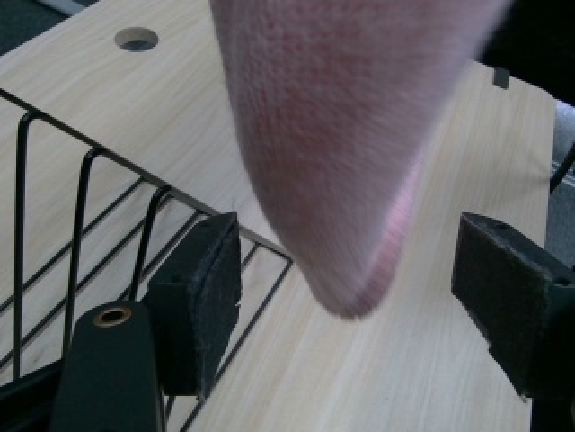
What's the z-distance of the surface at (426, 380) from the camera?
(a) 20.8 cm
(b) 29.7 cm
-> (b)
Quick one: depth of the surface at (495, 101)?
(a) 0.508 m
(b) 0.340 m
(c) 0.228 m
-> (a)
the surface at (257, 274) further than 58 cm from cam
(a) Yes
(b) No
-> (b)
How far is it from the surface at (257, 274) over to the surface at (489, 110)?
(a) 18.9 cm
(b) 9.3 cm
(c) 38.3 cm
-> (c)
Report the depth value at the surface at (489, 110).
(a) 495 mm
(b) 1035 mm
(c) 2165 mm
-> (a)
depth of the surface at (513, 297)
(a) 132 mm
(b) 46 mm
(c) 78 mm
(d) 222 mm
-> (c)
